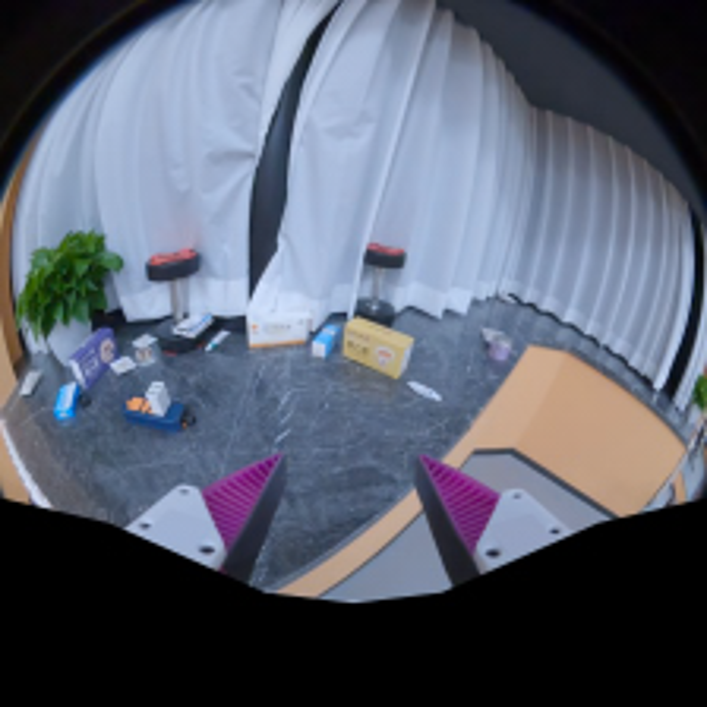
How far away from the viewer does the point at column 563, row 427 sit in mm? ~1214 mm
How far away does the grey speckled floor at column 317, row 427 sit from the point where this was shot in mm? ~539 mm
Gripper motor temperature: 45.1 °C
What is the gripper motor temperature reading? 45.1 °C
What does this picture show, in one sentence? It shows a wide-angle view past two purple and black gripper fingers of a dark marbled floor with boxes, stools and a plant in front of white curtains.
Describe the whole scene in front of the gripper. A dark grey marbled floor is scattered with small boxes and packets, with two stools with red and black tops and a leafy green plant near long white curtains. A tan, wood-coloured structure with a grey area stands on the right. Two gripper fingers with purple ribbed inner parts reach in from the bottom.
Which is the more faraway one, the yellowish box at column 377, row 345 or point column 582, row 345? Point column 582, row 345
